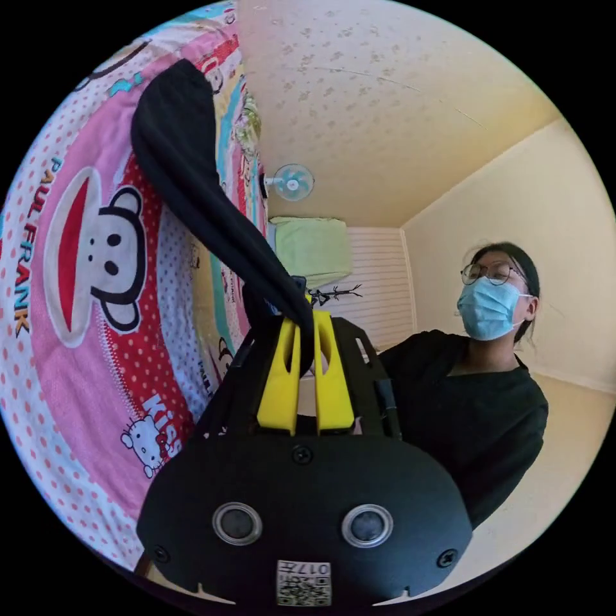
Ranking the spot at <351, 192> and the spot at <355, 314> by distance from the camera, which comes out farther?

the spot at <355, 314>

Please tell me the depth of the spot at <419, 307> as seen from the camera.

238 cm

I want to know how far the wall fan at <290, 182> is from the camera.

118 cm

Please tell me the depth of the green cloth at <314, 247> as seen from the camera.

217 cm

is the spot at <303, 270> more distant from the lens than the spot at <395, 323>

nope

Camera distance of the spot at <370, 250>?

249 cm

